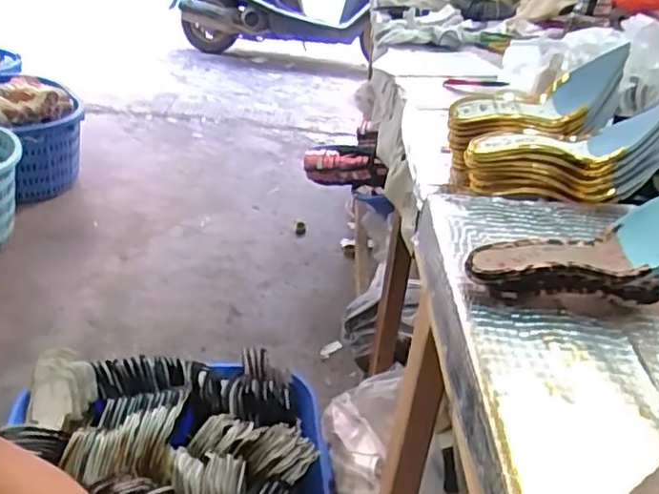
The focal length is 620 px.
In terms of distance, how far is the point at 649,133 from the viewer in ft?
2.401

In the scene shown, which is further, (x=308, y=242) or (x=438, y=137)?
(x=308, y=242)

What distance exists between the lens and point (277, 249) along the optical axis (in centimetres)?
201.3

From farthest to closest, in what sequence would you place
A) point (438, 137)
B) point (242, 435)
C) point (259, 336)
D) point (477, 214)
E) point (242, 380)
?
point (259, 336) > point (242, 380) > point (242, 435) > point (438, 137) > point (477, 214)

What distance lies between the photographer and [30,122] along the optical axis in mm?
1928

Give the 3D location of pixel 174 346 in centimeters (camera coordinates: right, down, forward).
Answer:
(-38.6, 24.7, 151.7)

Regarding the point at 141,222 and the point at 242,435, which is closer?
the point at 242,435

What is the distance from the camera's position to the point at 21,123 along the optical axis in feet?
6.345

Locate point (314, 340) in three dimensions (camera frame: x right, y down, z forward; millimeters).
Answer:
(-40, 244, 1602)

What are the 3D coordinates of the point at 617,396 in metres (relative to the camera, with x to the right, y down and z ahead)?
(0.226, 0.117, 0.492)

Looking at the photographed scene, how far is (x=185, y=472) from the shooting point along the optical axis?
0.983 m

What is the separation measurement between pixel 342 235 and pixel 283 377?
0.954 metres

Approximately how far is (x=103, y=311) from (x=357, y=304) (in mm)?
747

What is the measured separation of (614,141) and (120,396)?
93.6 cm

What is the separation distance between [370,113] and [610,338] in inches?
58.88

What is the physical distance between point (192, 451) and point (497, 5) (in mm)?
1419

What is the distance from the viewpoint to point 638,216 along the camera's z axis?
61.4 cm

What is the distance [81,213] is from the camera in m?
2.049

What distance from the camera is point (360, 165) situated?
173.4cm

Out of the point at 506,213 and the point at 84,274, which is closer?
the point at 506,213

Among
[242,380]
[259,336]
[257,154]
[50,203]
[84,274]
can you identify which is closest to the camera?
[242,380]

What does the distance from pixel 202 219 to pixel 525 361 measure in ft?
5.593

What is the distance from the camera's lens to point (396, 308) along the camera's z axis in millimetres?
1163
